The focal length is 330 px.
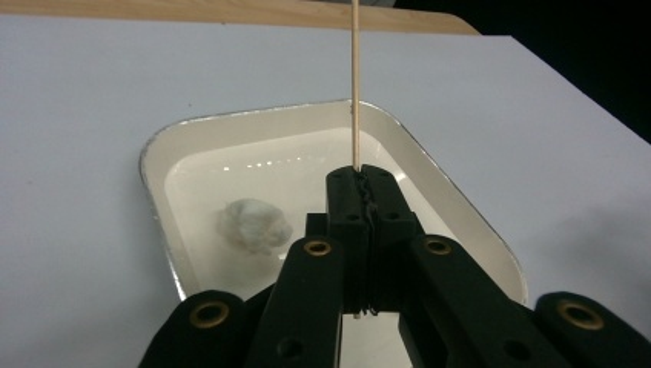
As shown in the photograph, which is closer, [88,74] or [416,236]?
[416,236]

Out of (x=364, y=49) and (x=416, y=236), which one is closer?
(x=416, y=236)

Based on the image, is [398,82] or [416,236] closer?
[416,236]

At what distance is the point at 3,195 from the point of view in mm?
135

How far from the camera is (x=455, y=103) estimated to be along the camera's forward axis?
29.1 cm

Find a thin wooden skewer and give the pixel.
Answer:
(355, 75)

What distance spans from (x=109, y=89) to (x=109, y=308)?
0.13 meters

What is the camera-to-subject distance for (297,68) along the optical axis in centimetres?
25.4

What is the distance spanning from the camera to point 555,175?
0.26 meters

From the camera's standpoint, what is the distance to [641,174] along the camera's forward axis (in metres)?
0.31

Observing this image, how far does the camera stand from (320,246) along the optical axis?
0.07 m

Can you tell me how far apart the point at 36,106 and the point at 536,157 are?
33.8 centimetres

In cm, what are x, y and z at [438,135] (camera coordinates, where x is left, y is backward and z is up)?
(-8.5, -25.2, 3.7)

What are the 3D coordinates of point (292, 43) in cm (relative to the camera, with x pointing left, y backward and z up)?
(2.7, -27.6, 11.7)

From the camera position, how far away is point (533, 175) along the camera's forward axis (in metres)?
0.26

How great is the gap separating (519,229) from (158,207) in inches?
8.19

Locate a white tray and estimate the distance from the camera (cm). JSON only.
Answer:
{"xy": [152, 154], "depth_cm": 14.9}

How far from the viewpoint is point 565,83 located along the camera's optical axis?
40.3 cm
